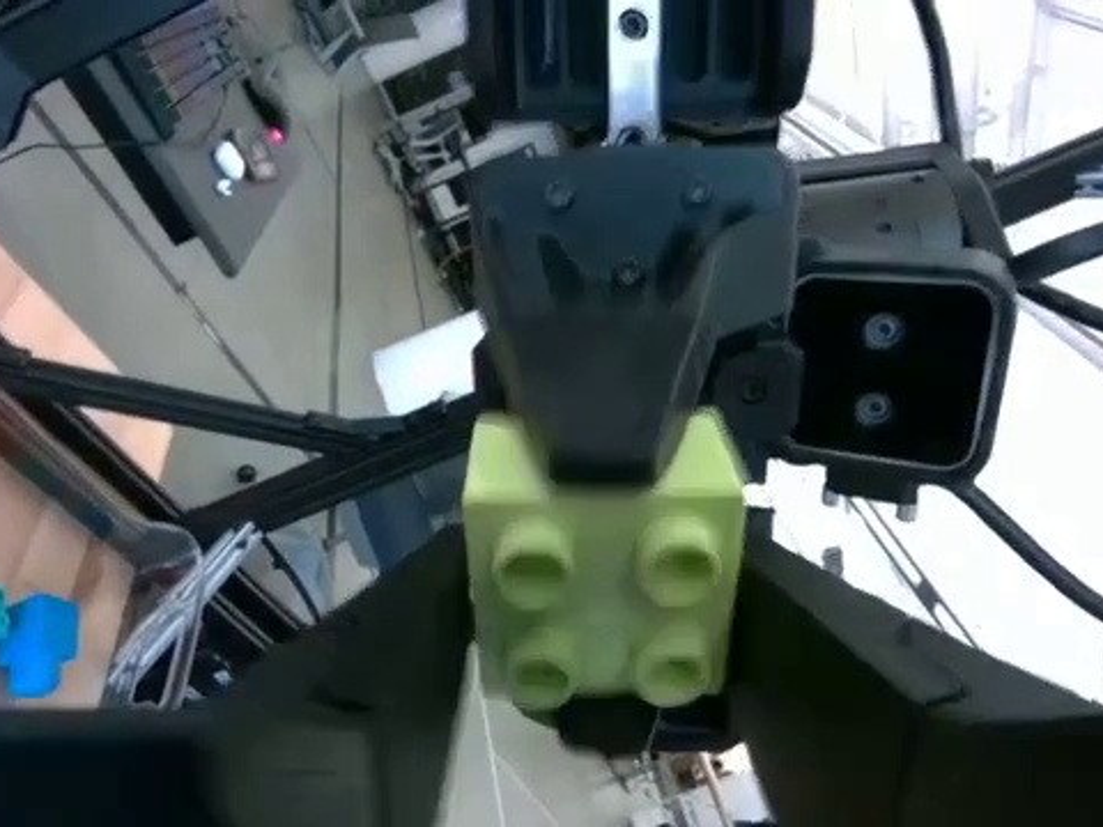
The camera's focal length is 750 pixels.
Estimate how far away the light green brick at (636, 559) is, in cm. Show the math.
Physical size ≈ 3.1 cm
Endpoints: (469, 565), (740, 556)
Size in the image = √((740 - 469)² + (565 - 556)²) = 271 px
Distance = focal length · physical size / size in the image = 750 · 3.1 / 271 = 8.6 cm
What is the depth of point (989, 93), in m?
2.905
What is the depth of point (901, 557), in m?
3.676
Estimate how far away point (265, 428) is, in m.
0.561
